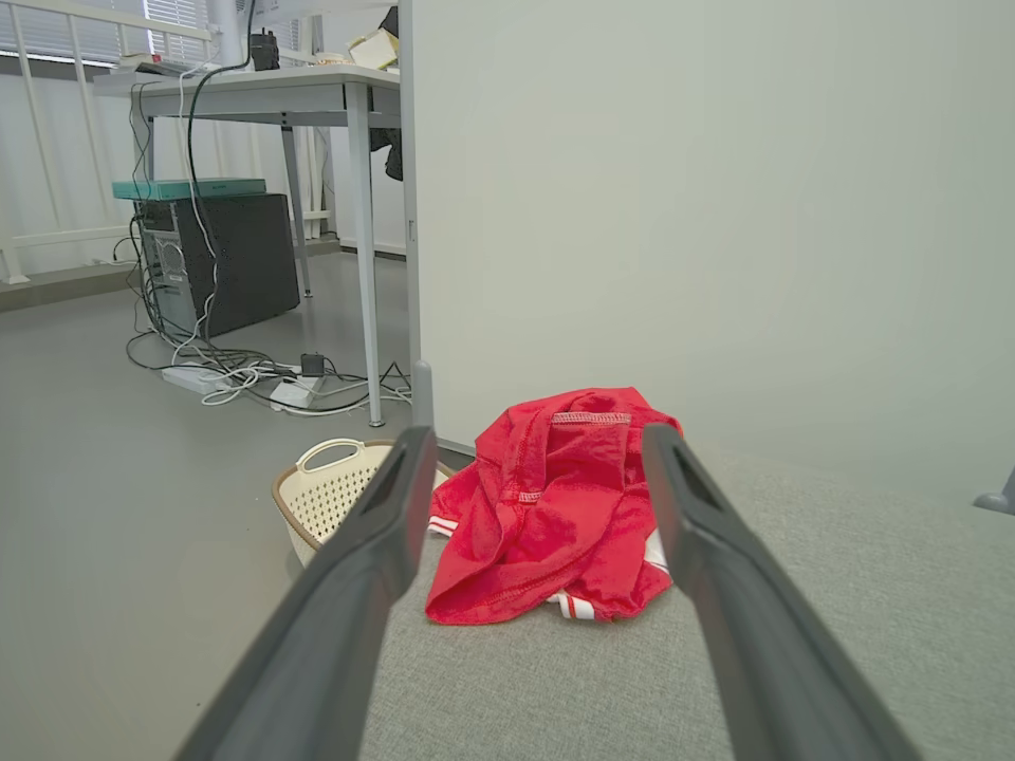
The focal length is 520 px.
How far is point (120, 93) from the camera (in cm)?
133.8
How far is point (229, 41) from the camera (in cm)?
111.0
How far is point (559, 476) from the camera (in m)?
0.351
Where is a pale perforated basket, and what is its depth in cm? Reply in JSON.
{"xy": [318, 493], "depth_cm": 79.4}
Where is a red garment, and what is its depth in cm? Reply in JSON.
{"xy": [543, 514], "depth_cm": 32.3}
